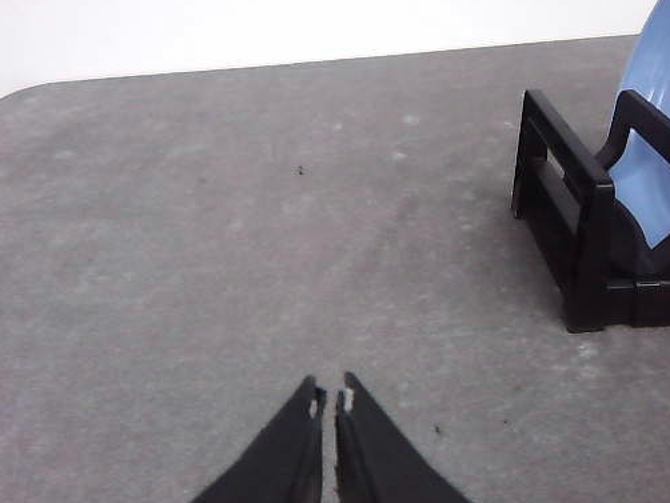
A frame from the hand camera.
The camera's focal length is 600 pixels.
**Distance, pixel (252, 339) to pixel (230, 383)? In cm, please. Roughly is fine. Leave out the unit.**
3

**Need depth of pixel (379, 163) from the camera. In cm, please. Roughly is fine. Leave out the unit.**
47

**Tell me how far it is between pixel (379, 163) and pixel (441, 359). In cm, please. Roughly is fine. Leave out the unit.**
22

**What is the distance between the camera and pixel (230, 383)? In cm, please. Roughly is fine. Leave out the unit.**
28

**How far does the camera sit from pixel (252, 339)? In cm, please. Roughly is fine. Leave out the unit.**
31

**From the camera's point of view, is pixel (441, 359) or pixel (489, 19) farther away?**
pixel (489, 19)

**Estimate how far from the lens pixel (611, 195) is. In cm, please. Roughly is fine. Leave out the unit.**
26

